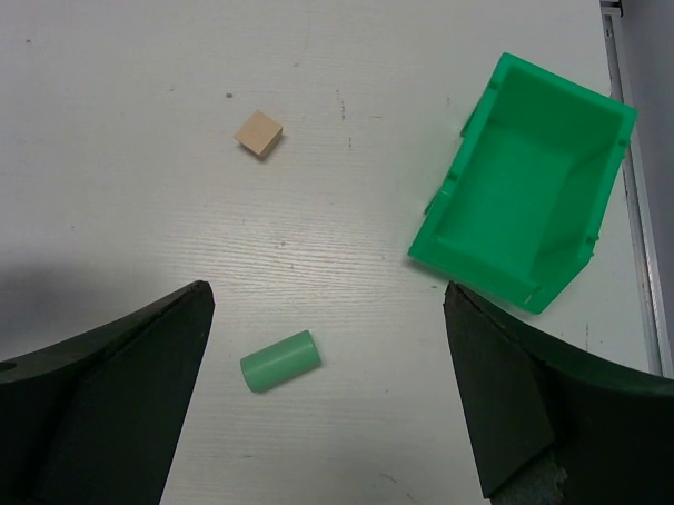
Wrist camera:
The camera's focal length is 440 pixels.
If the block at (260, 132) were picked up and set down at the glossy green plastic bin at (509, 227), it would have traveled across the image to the right.
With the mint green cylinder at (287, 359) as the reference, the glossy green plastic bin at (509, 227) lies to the right in the picture.
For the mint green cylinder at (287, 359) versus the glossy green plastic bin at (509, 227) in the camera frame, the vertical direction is down.
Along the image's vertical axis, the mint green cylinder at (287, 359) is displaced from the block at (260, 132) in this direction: down.
